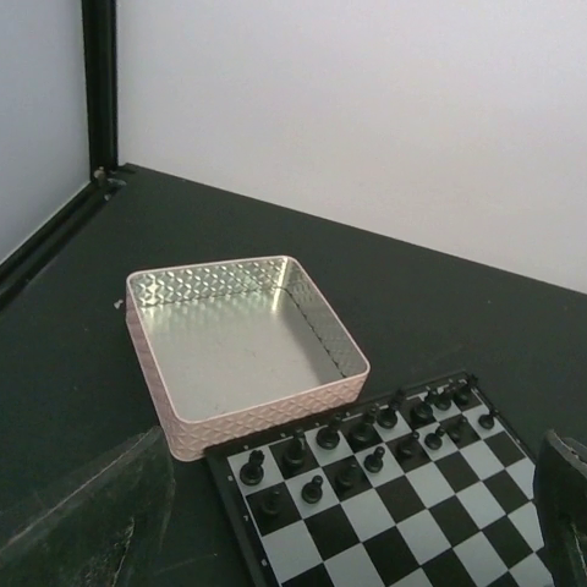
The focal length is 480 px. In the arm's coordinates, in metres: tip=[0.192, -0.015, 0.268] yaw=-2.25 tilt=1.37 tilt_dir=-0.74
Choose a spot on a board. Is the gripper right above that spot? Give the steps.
Board: at (444, 516)
Spot straight below the gripper: below the image
Gap right in the image ≈ 0.149 m
Gap up in the image ≈ 0.134 m
Image right, in the arm's axes = (cos(yaw), sin(yaw)) = (cos(-2.25), sin(-2.25)) = (-0.628, -0.778)
Image up, in the arm's axes = (-sin(yaw), cos(yaw)) = (0.778, -0.628)
Move = gap right · image right + gap up · image up = 0.149 · (-0.628, -0.778) + 0.134 · (0.778, -0.628) = (0.011, -0.200) m
Goal = tip + move = (0.192, -0.015) + (0.011, -0.200) = (0.203, -0.215) m
Distance to move = √(0.011² + (-0.200)²) = 0.200 m
Lined up (within 0.02 m)? 0.200 ≥ 0.02, so no
